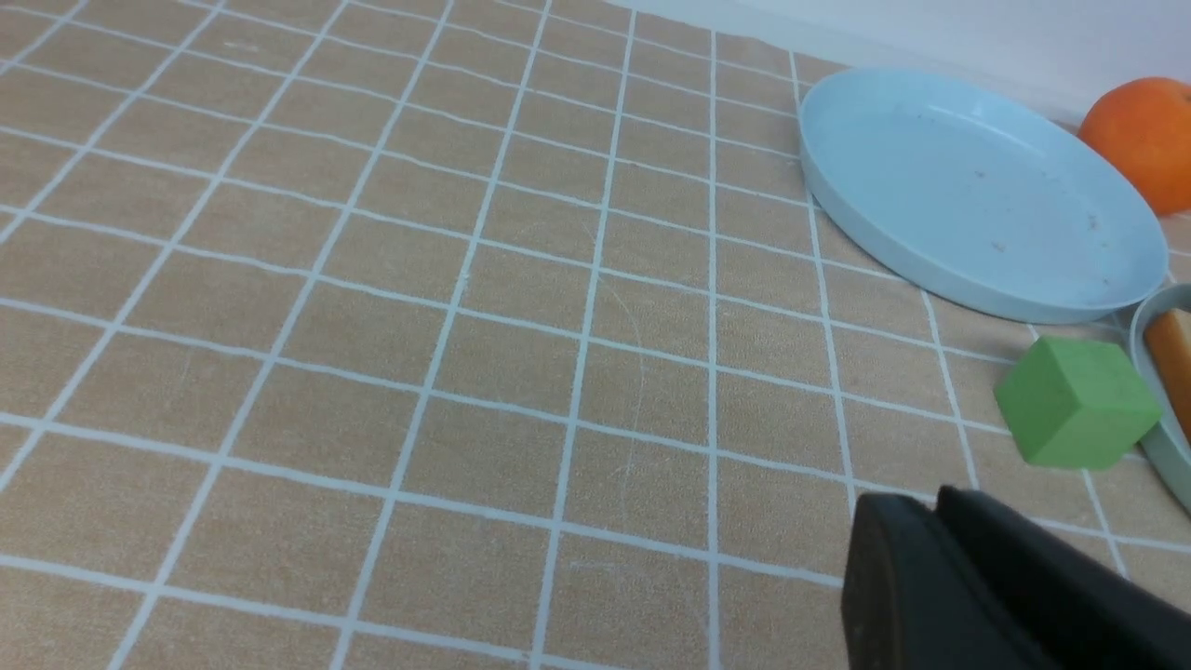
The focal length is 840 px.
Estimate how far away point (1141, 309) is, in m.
0.36
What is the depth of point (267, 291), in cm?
28.5
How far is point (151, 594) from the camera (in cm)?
20.9
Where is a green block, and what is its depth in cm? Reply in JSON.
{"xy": [1077, 402], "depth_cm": 29.1}
